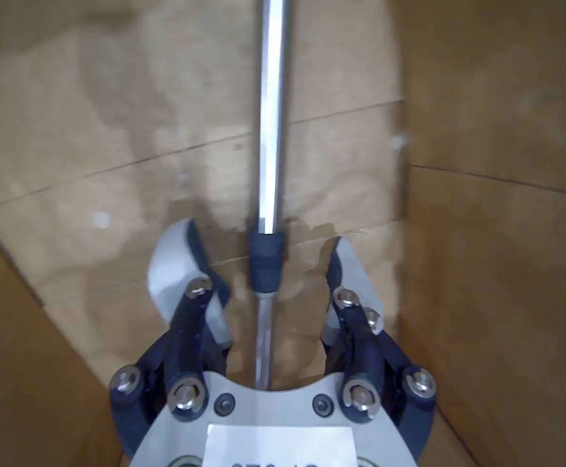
### Tell me how far into the scene the point at x=112, y=148 sits, measured from the camera. I need it in meters. Digits only.
0.425

### Tell me how far into the scene the point at x=105, y=170 sits, measured from the camera. I need it in meters. Digits only.
0.436

### Tell me how far into the scene the point at x=57, y=140 sits, measured from the camera. I need it in meters. Digits only.
0.404

